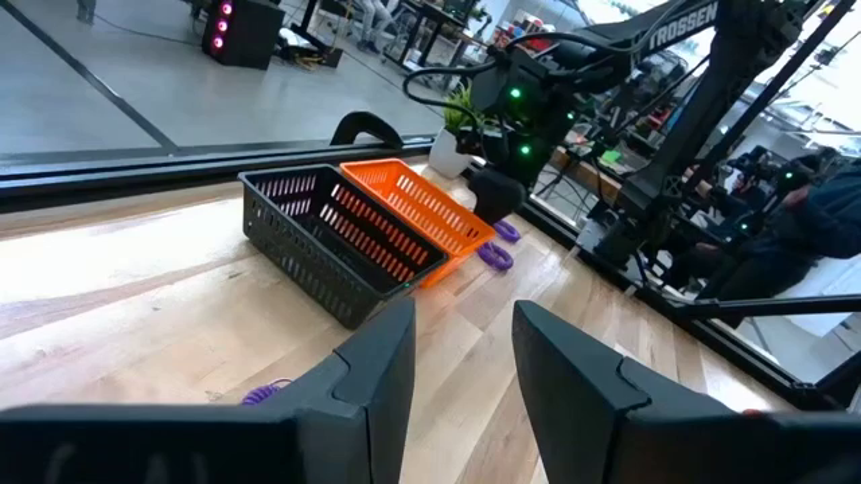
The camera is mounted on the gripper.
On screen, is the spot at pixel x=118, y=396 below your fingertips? yes
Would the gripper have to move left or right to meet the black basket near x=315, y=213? left
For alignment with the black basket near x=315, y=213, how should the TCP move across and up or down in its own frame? 0.128 metres to the left and 0.060 metres down
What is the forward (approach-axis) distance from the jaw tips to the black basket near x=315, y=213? 0.318 metres
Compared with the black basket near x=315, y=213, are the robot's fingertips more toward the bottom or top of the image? bottom
